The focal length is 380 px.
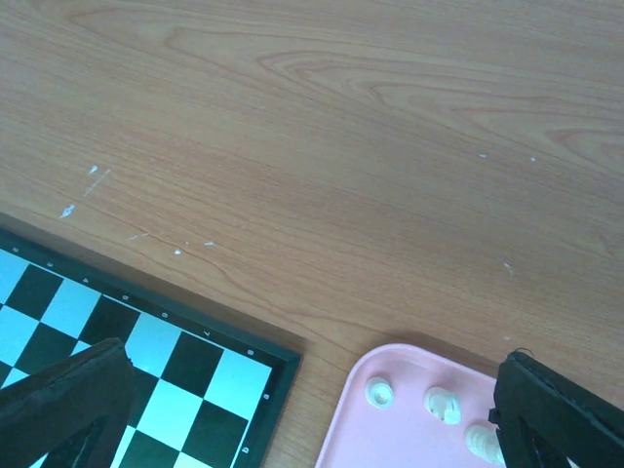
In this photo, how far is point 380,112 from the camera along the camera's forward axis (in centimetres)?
30.4

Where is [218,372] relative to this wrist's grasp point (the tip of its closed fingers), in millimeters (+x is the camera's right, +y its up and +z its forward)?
(-60, -54, 143)

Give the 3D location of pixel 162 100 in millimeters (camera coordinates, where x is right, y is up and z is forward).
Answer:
(-129, 113, 325)

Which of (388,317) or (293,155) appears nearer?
(388,317)

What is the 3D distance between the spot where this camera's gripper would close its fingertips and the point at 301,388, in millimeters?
165

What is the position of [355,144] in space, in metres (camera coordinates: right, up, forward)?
(0.033, 0.069, 0.297)

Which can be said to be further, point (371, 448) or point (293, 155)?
point (293, 155)

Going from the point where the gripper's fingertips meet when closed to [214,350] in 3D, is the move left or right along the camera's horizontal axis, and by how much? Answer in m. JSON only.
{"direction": "left", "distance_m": 0.064}

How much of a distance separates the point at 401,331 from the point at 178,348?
145 mm

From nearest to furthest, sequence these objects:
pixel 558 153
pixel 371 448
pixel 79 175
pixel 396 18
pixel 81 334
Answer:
pixel 371 448
pixel 81 334
pixel 558 153
pixel 79 175
pixel 396 18

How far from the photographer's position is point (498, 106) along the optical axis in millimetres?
298

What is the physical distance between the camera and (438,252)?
0.265 meters

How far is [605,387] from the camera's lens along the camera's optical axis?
0.231 meters

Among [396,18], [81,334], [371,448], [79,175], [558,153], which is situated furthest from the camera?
[396,18]

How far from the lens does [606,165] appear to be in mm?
275

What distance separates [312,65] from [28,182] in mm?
254

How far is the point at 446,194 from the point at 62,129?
1.052 feet

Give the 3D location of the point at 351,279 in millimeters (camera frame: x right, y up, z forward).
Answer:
(27, -32, 265)

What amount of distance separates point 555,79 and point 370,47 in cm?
15.1

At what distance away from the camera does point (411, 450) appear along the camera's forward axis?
0.228 metres

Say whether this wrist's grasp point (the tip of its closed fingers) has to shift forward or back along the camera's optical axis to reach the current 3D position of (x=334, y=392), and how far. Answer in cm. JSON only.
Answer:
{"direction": "forward", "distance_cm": 14.8}

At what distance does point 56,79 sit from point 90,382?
36.7 cm

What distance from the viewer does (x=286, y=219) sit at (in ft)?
0.926

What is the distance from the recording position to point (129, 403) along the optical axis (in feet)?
0.297

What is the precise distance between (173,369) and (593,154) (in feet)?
1.085

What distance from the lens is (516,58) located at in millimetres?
310
